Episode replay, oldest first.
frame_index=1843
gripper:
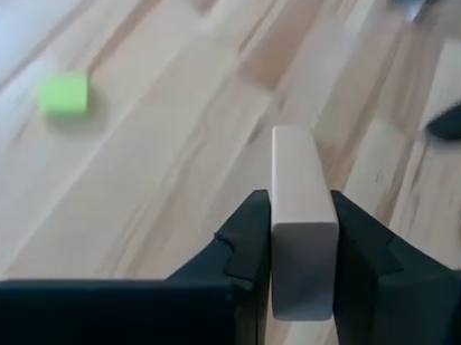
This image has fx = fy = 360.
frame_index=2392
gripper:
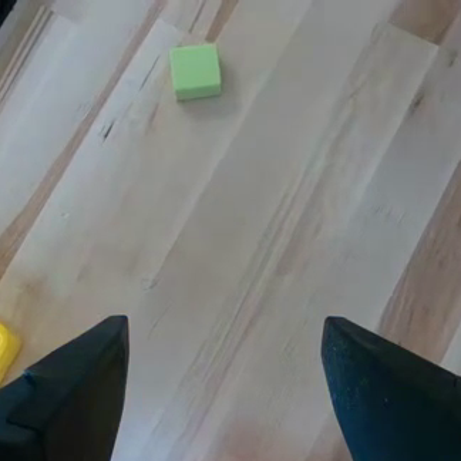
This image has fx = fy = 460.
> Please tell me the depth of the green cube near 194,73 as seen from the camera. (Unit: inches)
11.7 in.
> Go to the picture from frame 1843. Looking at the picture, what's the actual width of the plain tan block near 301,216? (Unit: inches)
0.6 in.
